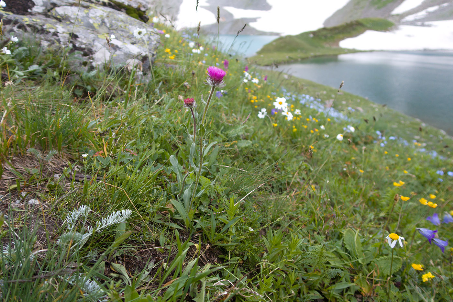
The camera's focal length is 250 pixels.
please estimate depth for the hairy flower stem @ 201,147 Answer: From the lens, the hairy flower stem @ 201,147 is about 434 mm away.
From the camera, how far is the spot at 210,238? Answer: In camera coordinates, the spot at 210,238 has a depth of 456 mm.
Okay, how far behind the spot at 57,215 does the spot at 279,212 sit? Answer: The additional distance from the camera to the spot at 279,212, beyond the spot at 57,215, is 183 mm.
